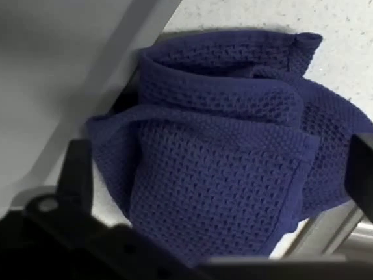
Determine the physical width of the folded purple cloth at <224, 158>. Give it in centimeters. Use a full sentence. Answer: In reality, the folded purple cloth at <224, 158> is 15.4 cm wide.
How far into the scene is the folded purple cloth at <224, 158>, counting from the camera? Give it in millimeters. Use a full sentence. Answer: The folded purple cloth at <224, 158> lies at roughly 269 mm from the camera.
